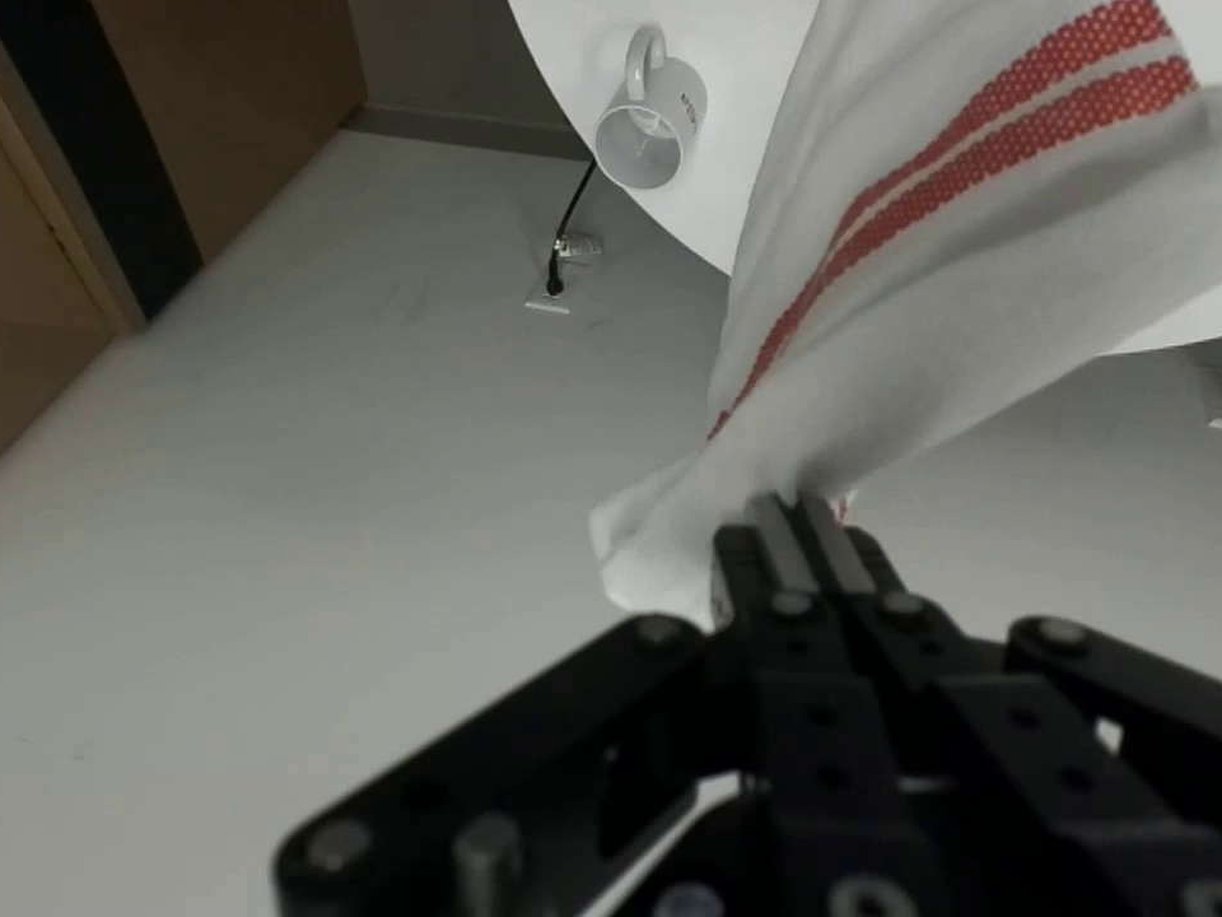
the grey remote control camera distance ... Not in the image.
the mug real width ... 7.9 cm.
